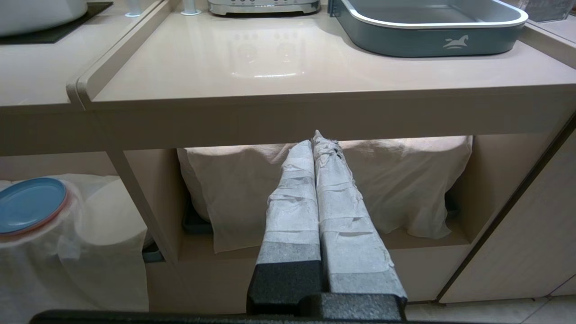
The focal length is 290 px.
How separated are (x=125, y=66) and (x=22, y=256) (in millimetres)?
595

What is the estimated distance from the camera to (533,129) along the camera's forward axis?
53.4cm

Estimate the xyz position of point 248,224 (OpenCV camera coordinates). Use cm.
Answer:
(-11.1, 16.4, 79.9)

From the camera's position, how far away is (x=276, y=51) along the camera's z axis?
574 millimetres

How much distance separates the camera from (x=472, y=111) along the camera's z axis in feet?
1.594

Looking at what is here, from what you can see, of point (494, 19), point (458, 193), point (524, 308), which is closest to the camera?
point (494, 19)

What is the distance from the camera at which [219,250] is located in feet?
2.599

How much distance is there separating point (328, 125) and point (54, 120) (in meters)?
0.442

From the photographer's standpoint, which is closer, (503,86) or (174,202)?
(503,86)

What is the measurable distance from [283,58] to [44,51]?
0.491m

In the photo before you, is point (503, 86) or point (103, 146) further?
point (103, 146)

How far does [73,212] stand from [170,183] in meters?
0.323

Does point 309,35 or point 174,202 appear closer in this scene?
point 309,35

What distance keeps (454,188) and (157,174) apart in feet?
2.658

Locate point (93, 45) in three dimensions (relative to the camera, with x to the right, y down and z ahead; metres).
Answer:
(-0.417, -0.257, 0.609)

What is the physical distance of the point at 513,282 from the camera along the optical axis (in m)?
0.983

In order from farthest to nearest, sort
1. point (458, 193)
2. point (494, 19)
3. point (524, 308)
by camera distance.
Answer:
point (524, 308)
point (458, 193)
point (494, 19)

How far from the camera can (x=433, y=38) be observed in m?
0.524

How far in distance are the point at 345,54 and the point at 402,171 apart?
1.100ft

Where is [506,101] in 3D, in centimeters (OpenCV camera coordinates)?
(37.2, -10.9, 48.1)

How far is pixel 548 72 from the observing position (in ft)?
1.628

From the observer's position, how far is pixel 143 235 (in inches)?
29.25

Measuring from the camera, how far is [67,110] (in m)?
0.439
